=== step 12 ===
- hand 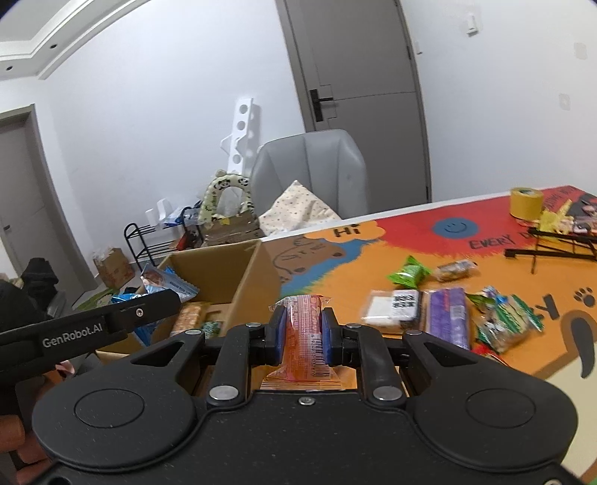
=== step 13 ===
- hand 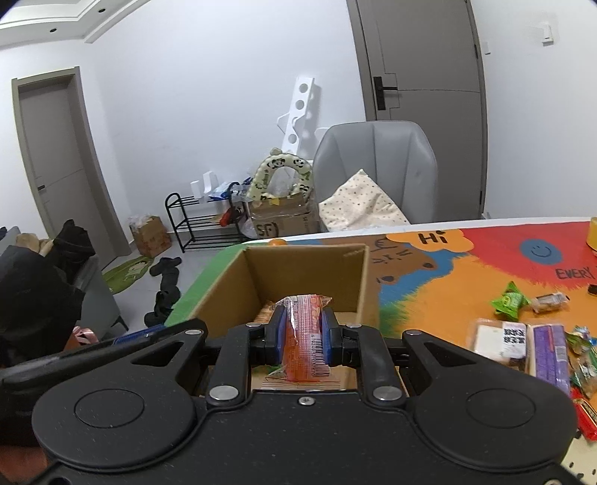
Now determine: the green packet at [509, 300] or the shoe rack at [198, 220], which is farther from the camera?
Looks like the shoe rack.
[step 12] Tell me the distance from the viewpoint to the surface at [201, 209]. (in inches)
The camera is 67.0 in from the surface at [201, 209].
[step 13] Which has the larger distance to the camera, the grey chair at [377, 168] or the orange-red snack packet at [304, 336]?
It would be the grey chair.
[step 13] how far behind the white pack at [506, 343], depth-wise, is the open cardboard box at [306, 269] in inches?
4.5 in.
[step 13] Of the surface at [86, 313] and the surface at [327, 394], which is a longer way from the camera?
My answer is the surface at [86, 313].
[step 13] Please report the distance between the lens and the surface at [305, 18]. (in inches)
The surface at [305, 18] sits about 55.1 in away.
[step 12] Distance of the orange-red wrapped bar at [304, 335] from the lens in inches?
The orange-red wrapped bar at [304, 335] sits about 4.8 in away.
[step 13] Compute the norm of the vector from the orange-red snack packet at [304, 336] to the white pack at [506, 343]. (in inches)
I get 9.5 in.
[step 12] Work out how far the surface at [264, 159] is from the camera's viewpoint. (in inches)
The depth is 43.2 in.
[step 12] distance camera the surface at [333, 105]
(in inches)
68.9 in.
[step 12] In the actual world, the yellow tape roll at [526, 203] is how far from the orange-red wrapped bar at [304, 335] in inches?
Roughly 21.7 in.
